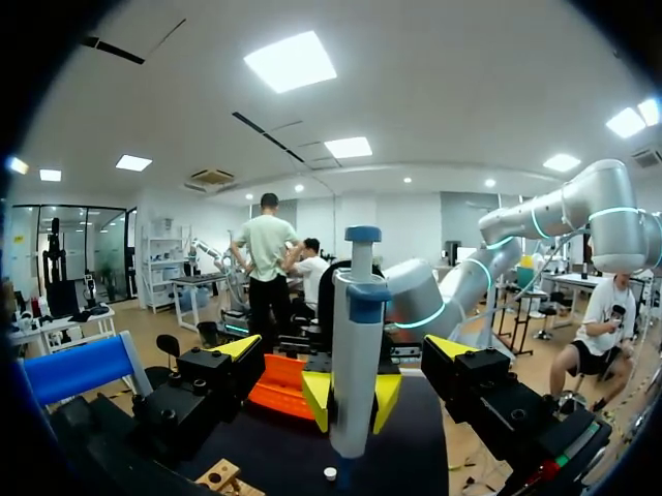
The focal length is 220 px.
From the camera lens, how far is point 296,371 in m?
0.57

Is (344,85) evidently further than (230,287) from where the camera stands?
No

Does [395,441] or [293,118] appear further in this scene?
[293,118]

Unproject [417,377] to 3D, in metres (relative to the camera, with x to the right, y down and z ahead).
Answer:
(0.243, 0.382, 0.594)

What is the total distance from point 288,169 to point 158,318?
11.890 feet

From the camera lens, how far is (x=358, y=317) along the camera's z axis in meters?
0.09

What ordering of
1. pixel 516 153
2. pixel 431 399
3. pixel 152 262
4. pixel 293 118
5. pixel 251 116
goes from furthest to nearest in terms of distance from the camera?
pixel 152 262
pixel 516 153
pixel 293 118
pixel 251 116
pixel 431 399

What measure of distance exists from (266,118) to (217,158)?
1.35 meters

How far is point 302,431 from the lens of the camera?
0.38 m

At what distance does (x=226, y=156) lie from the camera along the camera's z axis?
9.143 feet

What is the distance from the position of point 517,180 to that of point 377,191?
3372mm

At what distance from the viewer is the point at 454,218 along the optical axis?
15.876 feet

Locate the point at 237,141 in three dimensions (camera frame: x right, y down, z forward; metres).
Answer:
(-1.370, -1.551, 2.378)

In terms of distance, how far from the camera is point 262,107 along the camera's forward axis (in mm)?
1768

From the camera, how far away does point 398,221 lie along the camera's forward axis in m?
5.08

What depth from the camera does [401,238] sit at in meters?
5.08

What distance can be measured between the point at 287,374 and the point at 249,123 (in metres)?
2.54

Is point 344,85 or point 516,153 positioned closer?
point 344,85

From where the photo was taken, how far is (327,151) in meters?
3.06

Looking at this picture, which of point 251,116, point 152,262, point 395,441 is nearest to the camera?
point 395,441

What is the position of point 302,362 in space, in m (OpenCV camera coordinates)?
(-0.107, 0.294, 0.562)

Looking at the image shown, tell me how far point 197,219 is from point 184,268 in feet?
4.00

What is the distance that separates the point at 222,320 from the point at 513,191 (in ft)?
21.48
